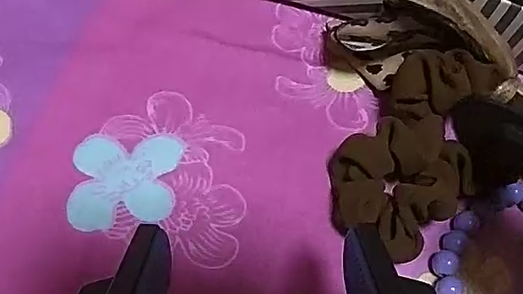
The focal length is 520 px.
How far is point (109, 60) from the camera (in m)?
0.186
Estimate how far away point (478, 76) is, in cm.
17.1
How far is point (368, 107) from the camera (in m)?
0.197
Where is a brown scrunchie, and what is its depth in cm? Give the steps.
Location: (425, 167)
Opposite edges: (350, 137), (444, 220)
Size in the image = √((444 − 350)² + (220 − 137)²) = 125 px
Real size ≈ 4.2 cm
Depth = focal length × real size ÷ size in the image = 520 × 4.2 ÷ 125 = 17.5 cm
